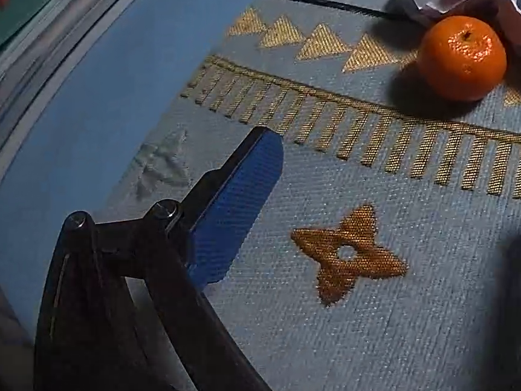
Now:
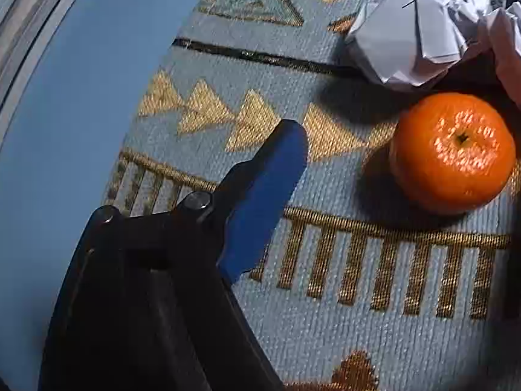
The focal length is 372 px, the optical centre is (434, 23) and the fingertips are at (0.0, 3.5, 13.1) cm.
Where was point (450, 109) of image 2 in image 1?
[461, 22]
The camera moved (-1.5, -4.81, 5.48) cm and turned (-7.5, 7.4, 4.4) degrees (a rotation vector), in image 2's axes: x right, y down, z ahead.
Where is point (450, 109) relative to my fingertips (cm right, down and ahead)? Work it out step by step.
Same point in image 1: (461, 22)
Lens distortion: small
With the camera's turn undone = (461, 22) rotated by (7.5, -7.4, -4.4) degrees = (411, -27)
Disparity in y = -27 - 109 = -136 px
Pixels from centre = -27 - 23 = -50 px
Depth = (focal length * move down - pixels from centre * move ahead) / disparity = (372 * (-4.81) - (-50) * 5.48) / (-136) = (-1789.32 - (-274)) / (-136) = -1515.32 / (-136) = 11.1 cm
Right of the camera = (x - centre x) * depth / focal length = (450 - 434) * 11.1 / 372 = 0.5 cm
Down from the camera = (y - centre y) * depth / focal length = (109 - 23) * 11.1 / 372 = 2.6 cm
Offset = (right, down, depth) - fingertips = (0.5, 2.6, 11.1) - (0.0, 3.5, 13.1) = (0.5, -0.9, -2.0) cm
If I closed now, would that point be between the fingertips? maybe
